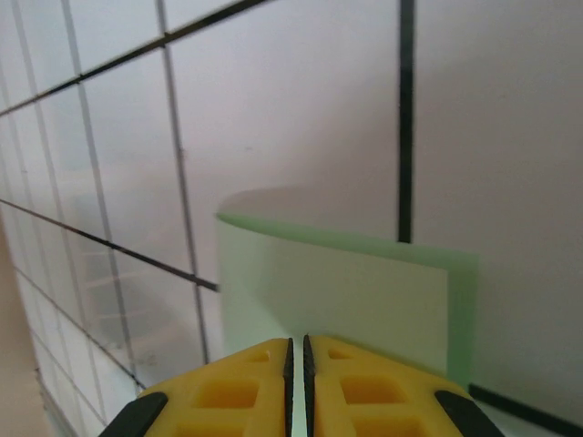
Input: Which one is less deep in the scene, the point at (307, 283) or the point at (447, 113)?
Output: the point at (447, 113)
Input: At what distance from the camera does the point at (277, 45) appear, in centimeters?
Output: approx. 10.2cm
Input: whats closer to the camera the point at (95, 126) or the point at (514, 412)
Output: the point at (514, 412)
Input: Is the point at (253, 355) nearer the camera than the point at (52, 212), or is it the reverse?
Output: the point at (253, 355)
